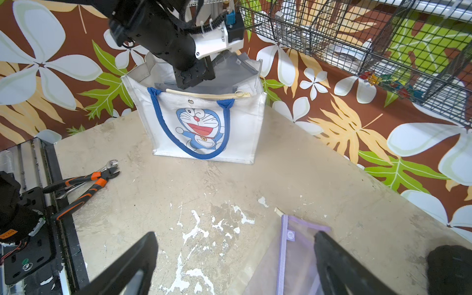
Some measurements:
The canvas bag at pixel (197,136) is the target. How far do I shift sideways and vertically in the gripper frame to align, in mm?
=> 110 mm left and 98 mm down.
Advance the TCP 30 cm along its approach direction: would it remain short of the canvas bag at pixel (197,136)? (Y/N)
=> Y.
